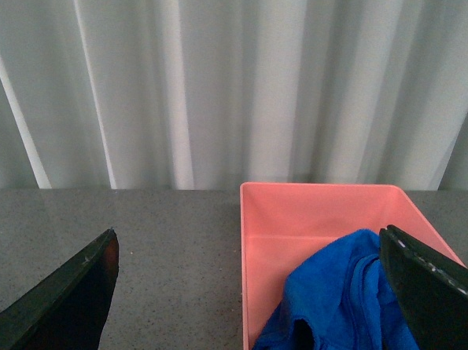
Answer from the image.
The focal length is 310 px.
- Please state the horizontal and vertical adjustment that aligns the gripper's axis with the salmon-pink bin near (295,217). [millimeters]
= 122 to the right, 267 down
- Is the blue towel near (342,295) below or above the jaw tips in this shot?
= Below
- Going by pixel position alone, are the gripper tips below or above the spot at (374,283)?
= Above
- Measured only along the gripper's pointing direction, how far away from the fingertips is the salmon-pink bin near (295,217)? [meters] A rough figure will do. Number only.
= 0.33
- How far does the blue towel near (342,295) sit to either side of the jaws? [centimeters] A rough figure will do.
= 14 to the right
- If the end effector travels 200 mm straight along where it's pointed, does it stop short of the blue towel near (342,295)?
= No
